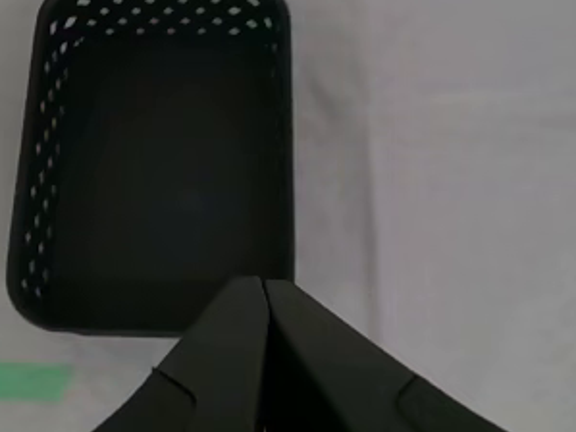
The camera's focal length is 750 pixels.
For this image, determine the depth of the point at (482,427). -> 0.068 m
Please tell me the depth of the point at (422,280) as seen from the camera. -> 0.413 m
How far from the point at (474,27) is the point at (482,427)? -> 0.422 m
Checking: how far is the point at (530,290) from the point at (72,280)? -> 0.244 m
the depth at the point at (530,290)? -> 0.415 m
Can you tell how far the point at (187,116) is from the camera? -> 0.432 m
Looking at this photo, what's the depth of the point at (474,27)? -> 0.458 m
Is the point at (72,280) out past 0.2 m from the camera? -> yes
